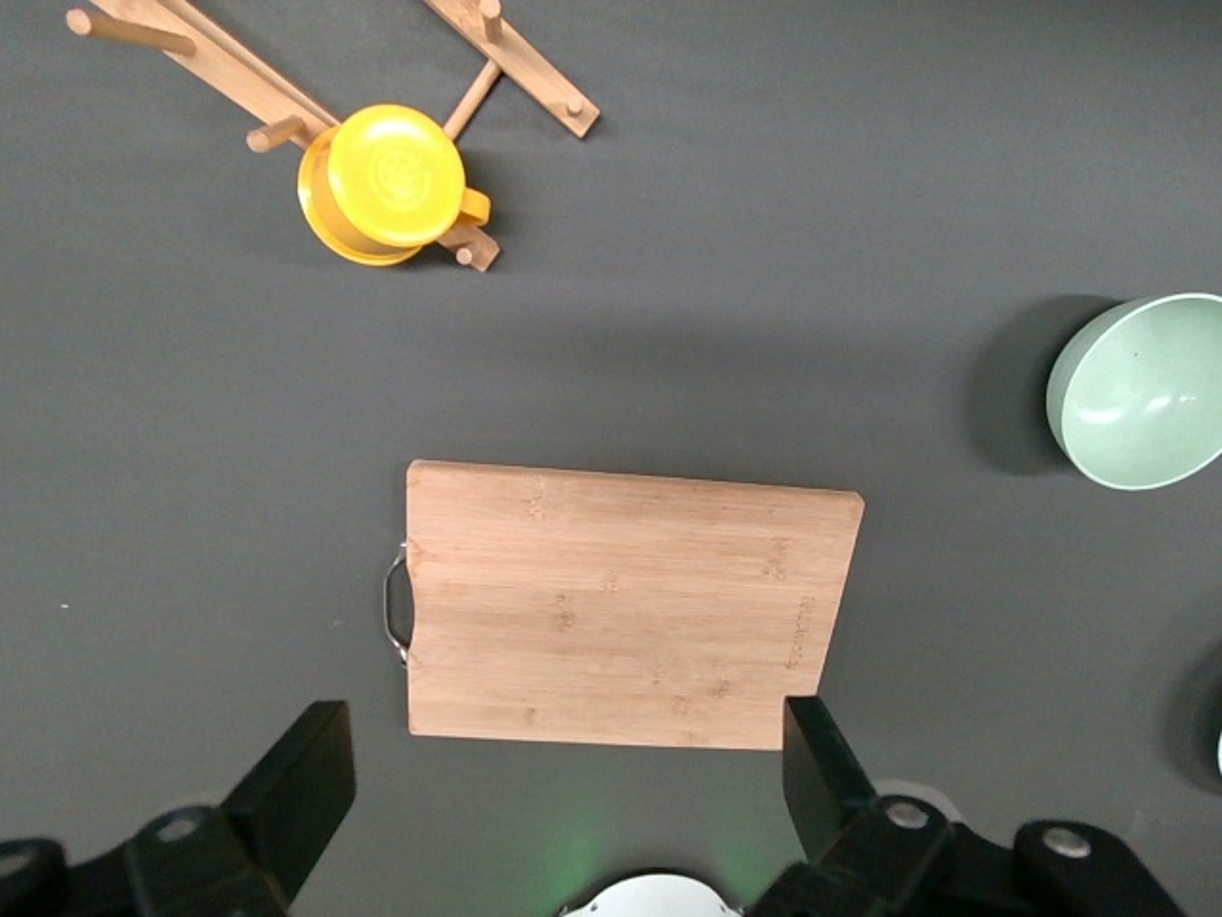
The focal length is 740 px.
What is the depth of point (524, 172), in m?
0.472
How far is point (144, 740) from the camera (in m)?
0.649
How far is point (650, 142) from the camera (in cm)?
46.4
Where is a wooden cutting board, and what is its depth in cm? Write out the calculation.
Position in the image: (613, 610)
Opposite edges: (414, 597), (833, 625)
Size in pixels = √((833 − 414)² + (625 − 597)²) = 420 px
Physical size ≈ 31.4 cm
Depth = focal length × physical size ÷ size in pixels = 740 × 31.4 ÷ 420 = 55.3 cm
